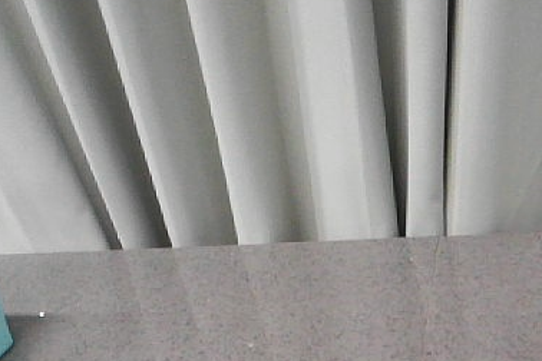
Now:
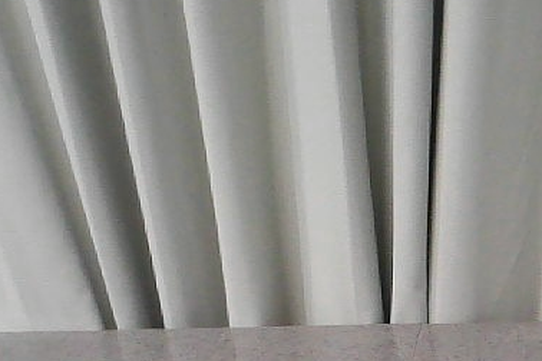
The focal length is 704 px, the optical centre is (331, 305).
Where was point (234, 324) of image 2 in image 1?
[243, 240]
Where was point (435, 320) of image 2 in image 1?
[453, 231]
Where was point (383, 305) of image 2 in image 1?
[398, 215]
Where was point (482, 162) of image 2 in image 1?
[505, 62]
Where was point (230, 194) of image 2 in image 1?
[229, 105]
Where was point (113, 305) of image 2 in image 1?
[116, 223]
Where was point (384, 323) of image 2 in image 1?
[400, 236]
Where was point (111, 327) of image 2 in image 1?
[116, 246]
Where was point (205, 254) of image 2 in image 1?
[207, 167]
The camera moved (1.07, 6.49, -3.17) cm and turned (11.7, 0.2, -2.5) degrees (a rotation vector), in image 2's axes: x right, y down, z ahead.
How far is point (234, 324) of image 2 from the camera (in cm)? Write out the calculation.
Same point in image 1: (243, 240)
Lens distortion: small
With the camera's turn undone = (243, 240) rotated by (-11.7, -0.2, 2.5) degrees = (240, 380)
Parallax in y = 380 − 324 = 56 px
Pixels from centre = 380 − 305 = 75 px
Depth = (focal length × move down − pixels from centre × move ahead) / parallax = (704 × 6.49 − 75 × (-3.17)) / 56 = (4568.96 − (-237.75)) / 56 = 4806.71 / 56 = 85.8 cm
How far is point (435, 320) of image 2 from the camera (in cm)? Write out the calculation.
Same point in image 1: (453, 231)
Lens distortion: small
With the camera's turn undone = (453, 231) rotated by (-11.7, -0.2, 2.5) degrees = (450, 381)
Parallax in y = 381 − 320 = 61 px
Pixels from centre = 381 − 305 = 76 px
Depth = (focal length × move down − pixels from centre × move ahead) / parallax = (704 × 6.49 − 76 × (-3.17)) / 61 = (4568.96 − (-240.92)) / 61 = 4809.88 / 61 = 78.9 cm
